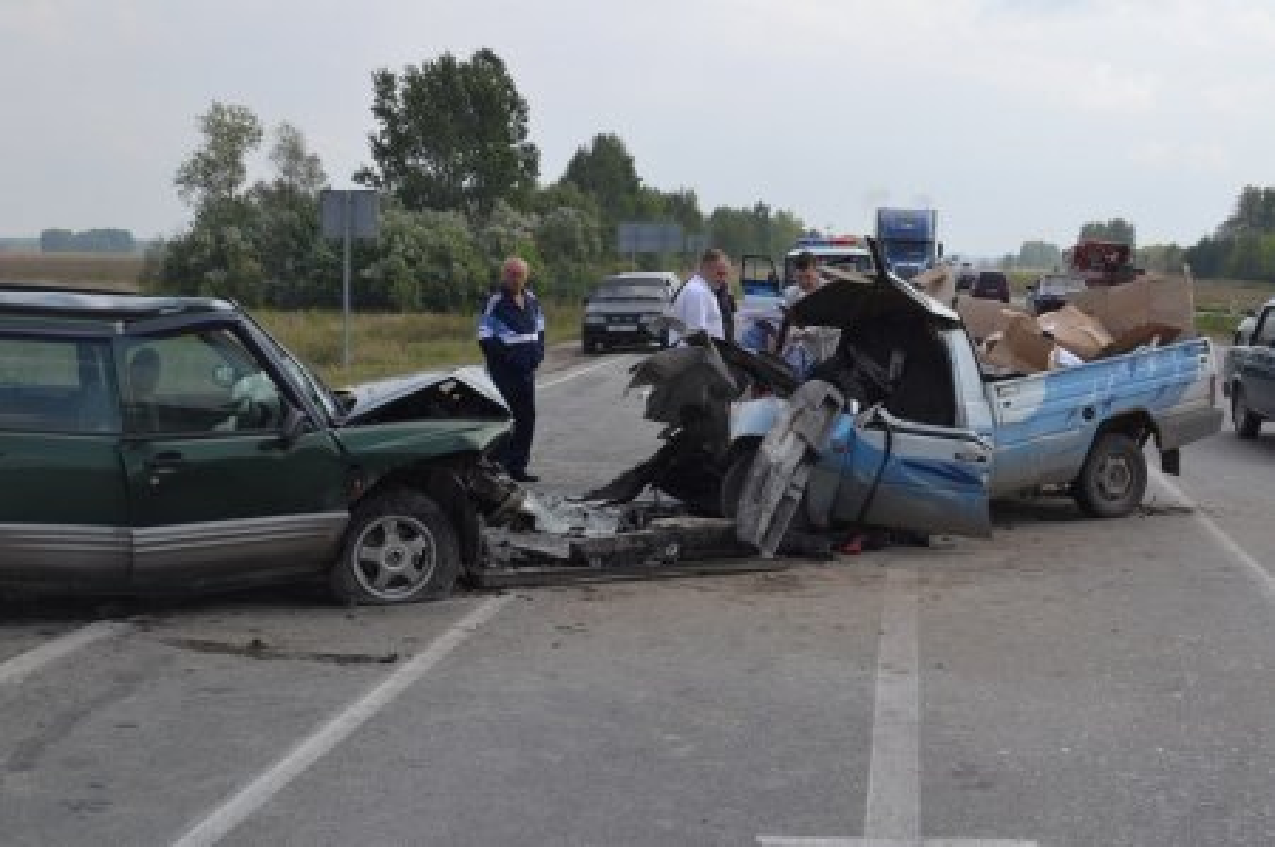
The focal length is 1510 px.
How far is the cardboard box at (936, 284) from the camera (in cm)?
1143.8
